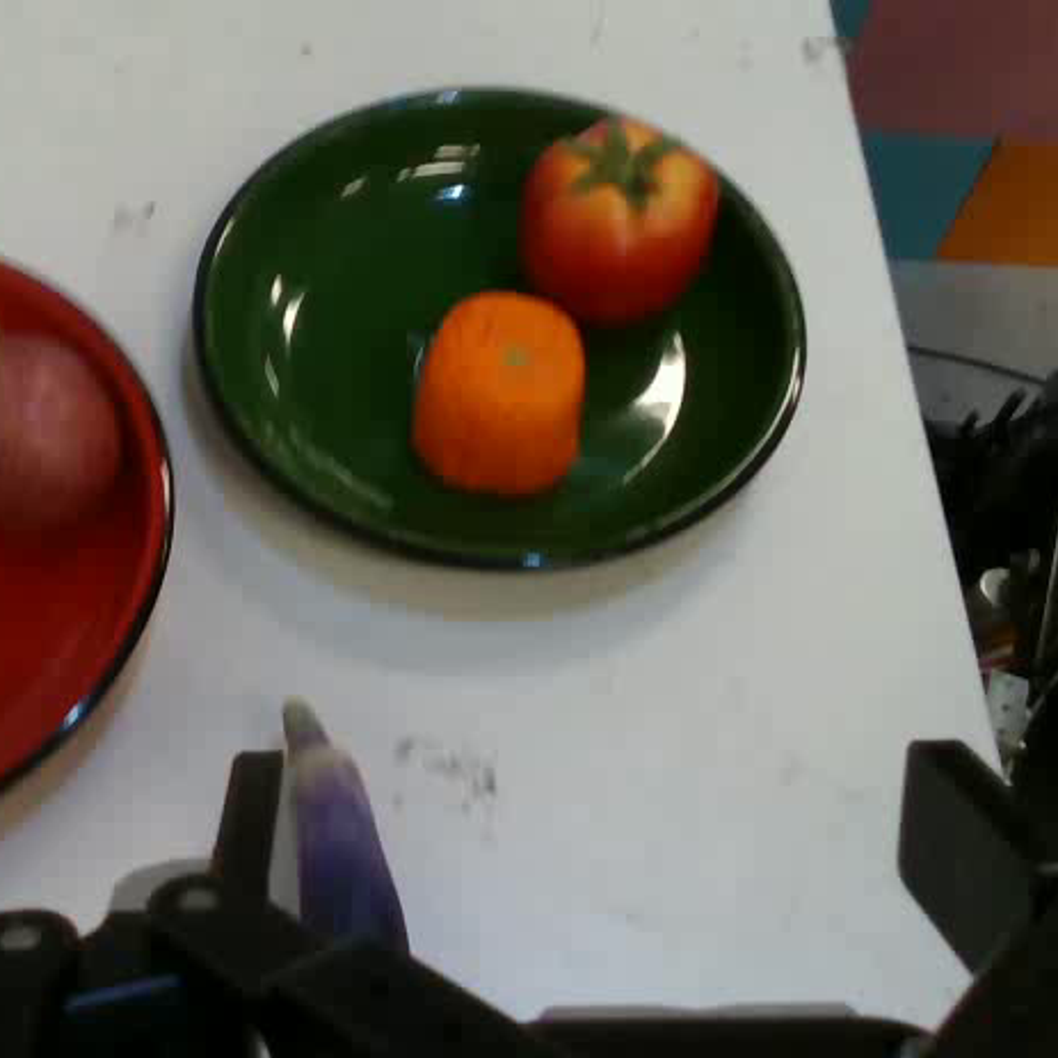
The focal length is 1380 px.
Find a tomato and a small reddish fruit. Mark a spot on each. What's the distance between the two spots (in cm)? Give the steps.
Tomato: pixel (618, 213), depth ≈ 49.5 cm
Small reddish fruit: pixel (26, 433), depth ≈ 45.4 cm
Gap across the image ≈ 21.8 cm
Depth gap = 49.5 − 45.4 = 4.1 cm
Distance = √(gap across the image² + depth gap²) = √(21.8² + 4.1²) = 22.2 cm
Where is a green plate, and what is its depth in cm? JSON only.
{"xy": [334, 298], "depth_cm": 54.8}
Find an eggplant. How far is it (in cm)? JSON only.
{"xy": [339, 832], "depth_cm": 40.3}
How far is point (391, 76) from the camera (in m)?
0.61
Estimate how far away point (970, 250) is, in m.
1.30
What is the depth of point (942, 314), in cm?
130.0
